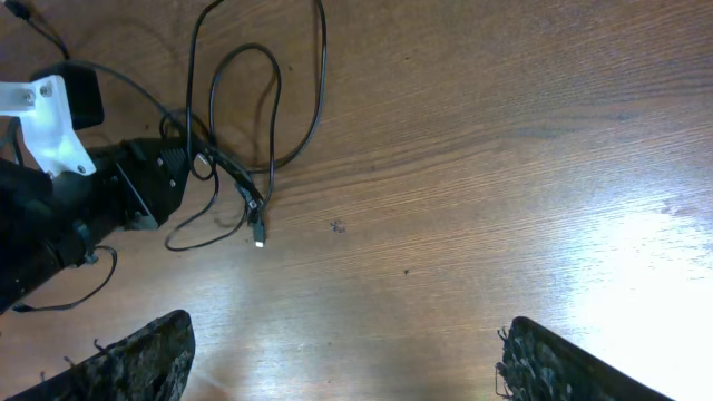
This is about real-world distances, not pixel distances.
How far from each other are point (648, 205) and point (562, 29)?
0.163m

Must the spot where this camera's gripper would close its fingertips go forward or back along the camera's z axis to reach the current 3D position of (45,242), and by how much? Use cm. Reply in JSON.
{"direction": "forward", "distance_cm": 13.1}

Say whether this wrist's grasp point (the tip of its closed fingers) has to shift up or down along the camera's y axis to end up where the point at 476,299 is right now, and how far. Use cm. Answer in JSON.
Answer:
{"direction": "down", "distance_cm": 6.5}

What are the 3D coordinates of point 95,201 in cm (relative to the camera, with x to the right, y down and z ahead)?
(-19.0, 0.1, 26.3)

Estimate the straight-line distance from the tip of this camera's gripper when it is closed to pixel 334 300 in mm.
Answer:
323

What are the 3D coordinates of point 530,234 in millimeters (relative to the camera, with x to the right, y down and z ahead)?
(163, 32, 330)

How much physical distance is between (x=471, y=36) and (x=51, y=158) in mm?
338

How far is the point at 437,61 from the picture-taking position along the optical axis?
30.5cm

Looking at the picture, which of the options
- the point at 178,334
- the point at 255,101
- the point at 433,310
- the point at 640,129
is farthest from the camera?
the point at 433,310

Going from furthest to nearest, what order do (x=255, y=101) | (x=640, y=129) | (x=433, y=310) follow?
(x=433, y=310) → (x=255, y=101) → (x=640, y=129)

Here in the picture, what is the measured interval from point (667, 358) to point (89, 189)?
515 millimetres

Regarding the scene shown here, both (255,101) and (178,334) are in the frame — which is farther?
(255,101)

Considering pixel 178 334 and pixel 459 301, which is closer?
pixel 178 334

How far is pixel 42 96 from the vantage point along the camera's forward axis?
9.76 inches

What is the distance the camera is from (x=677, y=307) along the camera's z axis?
318mm

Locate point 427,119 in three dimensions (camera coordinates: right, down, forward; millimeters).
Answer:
(66, -71, 321)

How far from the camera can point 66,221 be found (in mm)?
240

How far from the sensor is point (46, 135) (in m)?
0.258

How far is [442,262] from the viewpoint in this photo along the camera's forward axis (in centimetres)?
36.0

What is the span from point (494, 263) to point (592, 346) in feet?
0.418

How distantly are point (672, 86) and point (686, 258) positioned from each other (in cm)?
14.7

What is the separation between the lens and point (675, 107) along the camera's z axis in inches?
10.76

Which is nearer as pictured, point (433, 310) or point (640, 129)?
point (640, 129)

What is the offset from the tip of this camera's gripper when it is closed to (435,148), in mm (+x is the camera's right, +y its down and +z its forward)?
(74, -81, 233)

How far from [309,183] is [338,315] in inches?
6.21

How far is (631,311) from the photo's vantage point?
33.0cm

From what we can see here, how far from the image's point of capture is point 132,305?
495 millimetres
